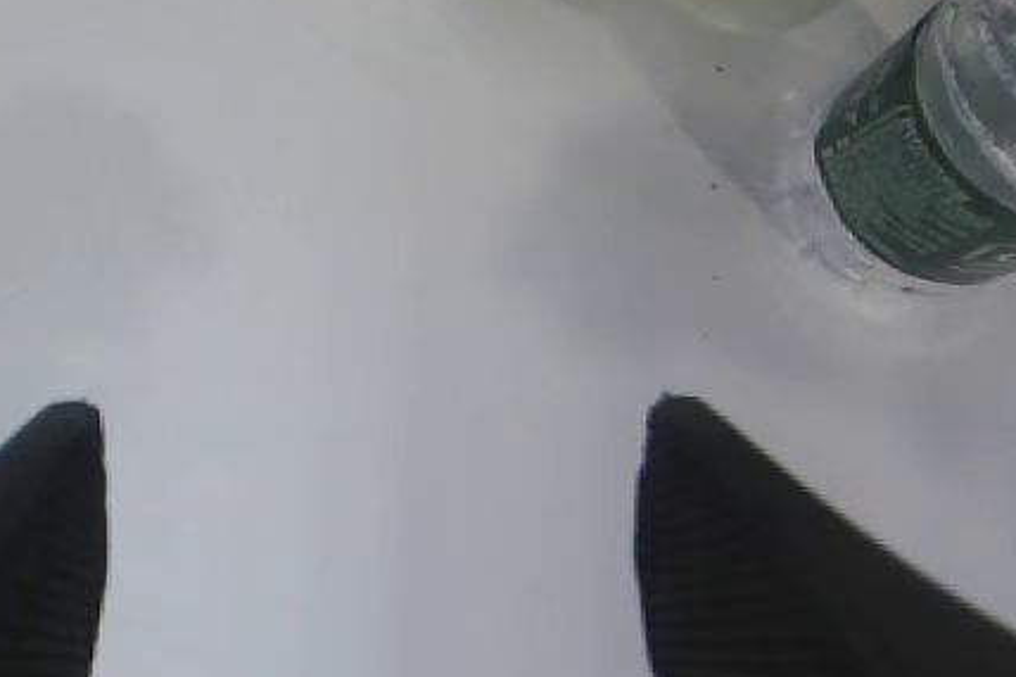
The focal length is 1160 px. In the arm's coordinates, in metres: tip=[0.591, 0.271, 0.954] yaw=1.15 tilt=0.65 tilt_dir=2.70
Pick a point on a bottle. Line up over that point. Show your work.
Bottle: pixel (955, 167)
Going straight down, the gripper lands at: (348, 500)
Error right in the image ~ 0.119 m
Error up in the image ~ 0.064 m
Image right, in the arm's axes = (cos(yaw), sin(yaw)) = (cos(1.15), sin(1.15)) = (0.408, 0.913)
Image up, in the arm's axes = (-sin(yaw), cos(yaw)) = (-0.913, 0.408)
Move = error right * image right + error up * image up = 0.119 * (0.408, 0.913) + 0.064 * (-0.913, 0.408) = (-0.010, 0.135) m
Goal = tip + move = (0.591, 0.271) + (-0.010, 0.135) = (0.581, 0.406) m
Length of the move = sqrt((-0.010)**2 + 0.135**2) = 0.135 m
Lined up to begin with (within 0.02 m)? 0.135 >= 0.02, so no
